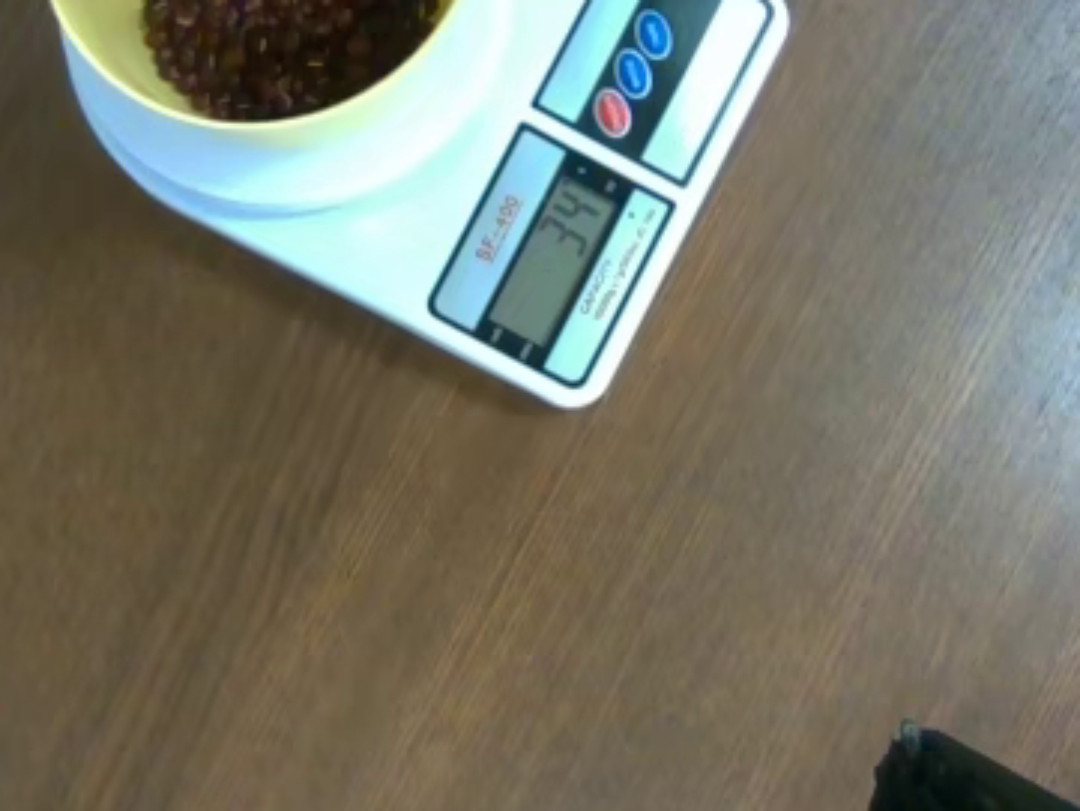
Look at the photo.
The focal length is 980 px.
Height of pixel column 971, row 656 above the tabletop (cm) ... 0
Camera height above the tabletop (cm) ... 32
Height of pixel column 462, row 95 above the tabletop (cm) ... 3
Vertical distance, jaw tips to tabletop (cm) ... 22
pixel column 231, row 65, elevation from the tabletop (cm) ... 5
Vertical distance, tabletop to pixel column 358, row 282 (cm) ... 2
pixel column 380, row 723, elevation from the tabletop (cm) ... 0
